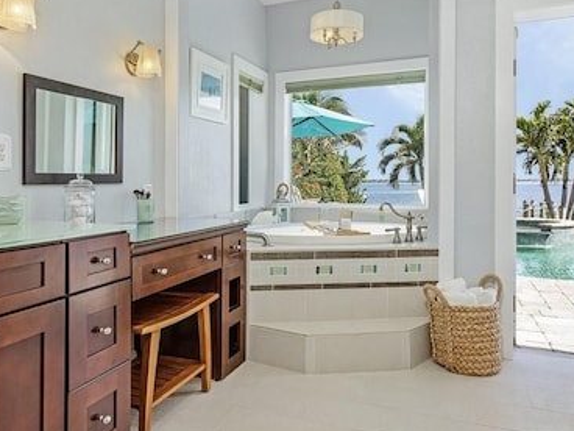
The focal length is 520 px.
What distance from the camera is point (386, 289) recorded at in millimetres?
3241

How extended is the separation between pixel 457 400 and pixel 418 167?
8.66 feet

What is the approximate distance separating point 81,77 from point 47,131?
38cm

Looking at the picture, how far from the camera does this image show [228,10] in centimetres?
420

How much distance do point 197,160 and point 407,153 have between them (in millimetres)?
2129

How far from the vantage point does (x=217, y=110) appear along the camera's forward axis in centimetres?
401

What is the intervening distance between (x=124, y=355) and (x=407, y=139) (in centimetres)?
365

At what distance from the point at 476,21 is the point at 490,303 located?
1693 millimetres

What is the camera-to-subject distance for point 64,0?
7.91 ft

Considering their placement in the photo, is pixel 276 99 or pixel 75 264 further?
pixel 276 99

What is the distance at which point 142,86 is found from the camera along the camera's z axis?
121 inches

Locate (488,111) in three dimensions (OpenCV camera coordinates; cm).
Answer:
(122, -64, 317)

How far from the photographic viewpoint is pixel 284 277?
3.14 metres

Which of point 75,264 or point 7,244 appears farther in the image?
point 75,264

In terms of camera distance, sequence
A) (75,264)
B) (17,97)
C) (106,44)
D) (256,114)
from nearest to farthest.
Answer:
(75,264), (17,97), (106,44), (256,114)

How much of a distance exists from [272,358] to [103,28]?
6.74 ft

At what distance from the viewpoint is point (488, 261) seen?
10.6 ft

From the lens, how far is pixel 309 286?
124 inches

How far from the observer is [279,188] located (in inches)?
192

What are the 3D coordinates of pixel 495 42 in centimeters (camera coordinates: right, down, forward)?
(126, -105, 314)

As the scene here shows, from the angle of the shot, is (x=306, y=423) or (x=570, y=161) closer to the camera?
(x=306, y=423)

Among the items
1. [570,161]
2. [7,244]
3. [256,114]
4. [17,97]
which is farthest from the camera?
[570,161]

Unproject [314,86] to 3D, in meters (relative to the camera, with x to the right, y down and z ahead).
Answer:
(0.26, -1.24, 4.92)
